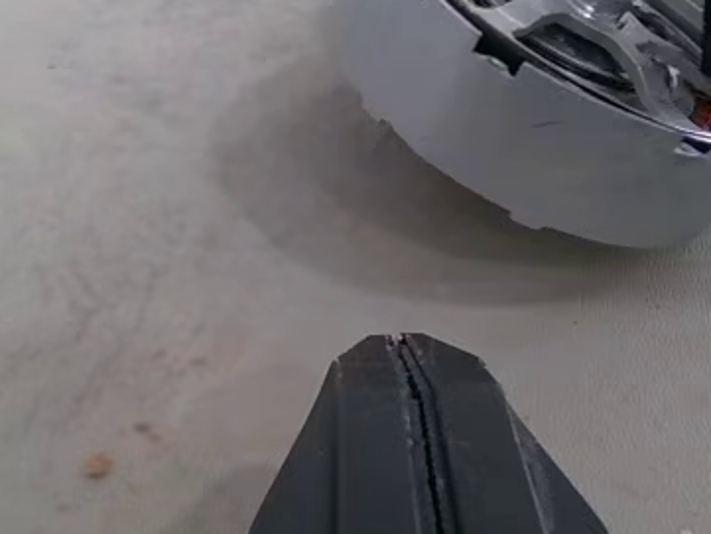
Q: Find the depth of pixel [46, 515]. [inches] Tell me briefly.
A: Estimated at 4.3 inches.
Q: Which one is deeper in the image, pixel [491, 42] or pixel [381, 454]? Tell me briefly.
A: Pixel [491, 42], by depth.
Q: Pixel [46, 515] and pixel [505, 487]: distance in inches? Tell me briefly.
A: It's about 3.0 inches.
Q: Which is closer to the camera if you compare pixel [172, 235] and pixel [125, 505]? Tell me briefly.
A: Pixel [125, 505], it seems.
